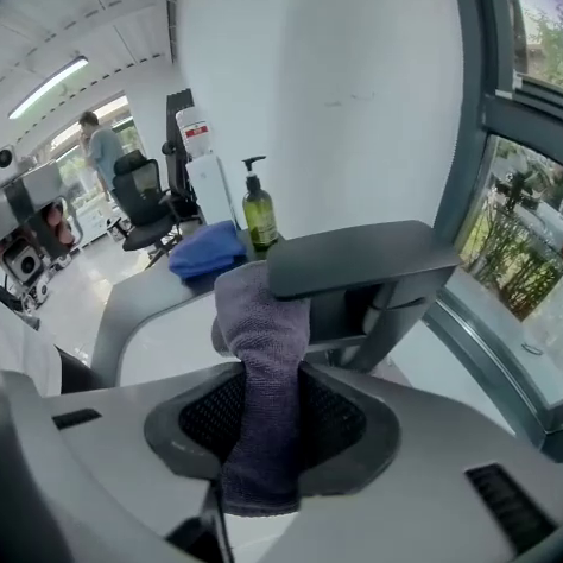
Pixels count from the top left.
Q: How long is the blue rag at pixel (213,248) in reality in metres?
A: The physical length of the blue rag at pixel (213,248) comes to roughly 0.155 m.
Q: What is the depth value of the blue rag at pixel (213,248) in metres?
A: The distance between the camera and the blue rag at pixel (213,248) comes out to 0.356 m.
